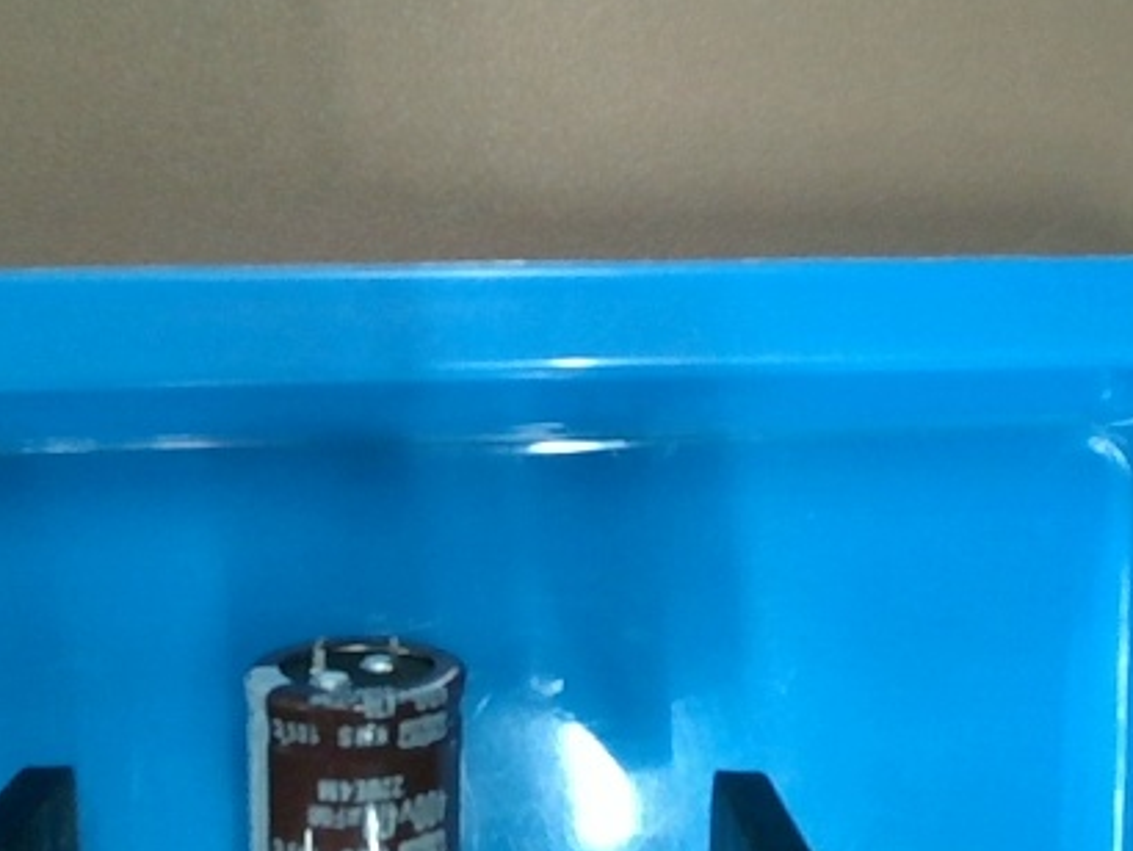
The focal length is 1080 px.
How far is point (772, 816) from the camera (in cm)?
13.5
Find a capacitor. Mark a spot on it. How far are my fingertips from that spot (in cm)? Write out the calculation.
Where the fingertips would meet: pixel (394, 831), depth ≈ 16.4 cm
Capacitor: pixel (352, 716), depth ≈ 14.5 cm
Forward = object depth - fingertip depth = 14.5 - 16.4 = -1.9 cm
Right of the fingertips ≈ -0.4 cm
Down from the fingertips ≈ -2.3 cm
Straight-line distance = √(forward² + right² + down²) = √((-1.9)² + (-0.4)² + (-2.3)²) = 3.0 cm
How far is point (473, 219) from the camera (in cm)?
16.2
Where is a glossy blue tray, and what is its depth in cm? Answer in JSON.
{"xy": [946, 545], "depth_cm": 17.0}
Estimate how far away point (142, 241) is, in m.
0.16
